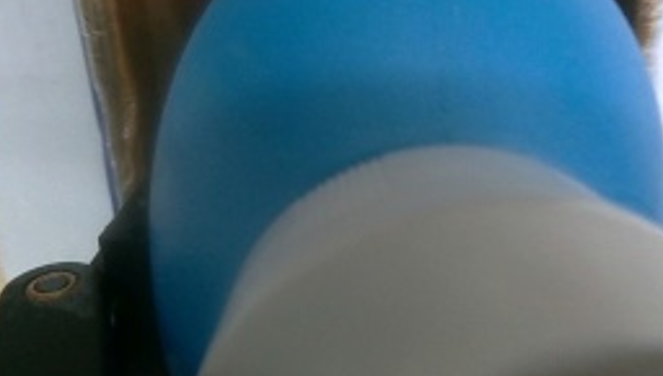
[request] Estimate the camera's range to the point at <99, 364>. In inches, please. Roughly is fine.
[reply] approx. 3 in
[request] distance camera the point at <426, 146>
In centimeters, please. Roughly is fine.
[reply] approx. 8 cm
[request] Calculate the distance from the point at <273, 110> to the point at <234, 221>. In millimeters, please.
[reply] approx. 17 mm
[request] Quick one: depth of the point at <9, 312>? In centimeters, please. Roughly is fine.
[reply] approx. 8 cm
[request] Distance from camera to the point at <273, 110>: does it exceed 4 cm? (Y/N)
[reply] Y
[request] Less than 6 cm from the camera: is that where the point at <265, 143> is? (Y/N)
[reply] N
